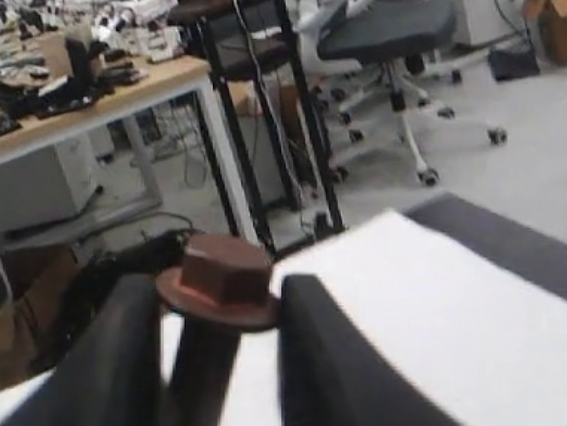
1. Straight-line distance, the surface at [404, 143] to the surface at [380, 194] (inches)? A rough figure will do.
about 15 in
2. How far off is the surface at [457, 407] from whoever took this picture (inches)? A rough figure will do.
about 22 in
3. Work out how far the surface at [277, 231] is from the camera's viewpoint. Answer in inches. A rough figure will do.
about 99 in
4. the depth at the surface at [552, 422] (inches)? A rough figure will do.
about 21 in
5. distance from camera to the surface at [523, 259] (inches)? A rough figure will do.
about 28 in
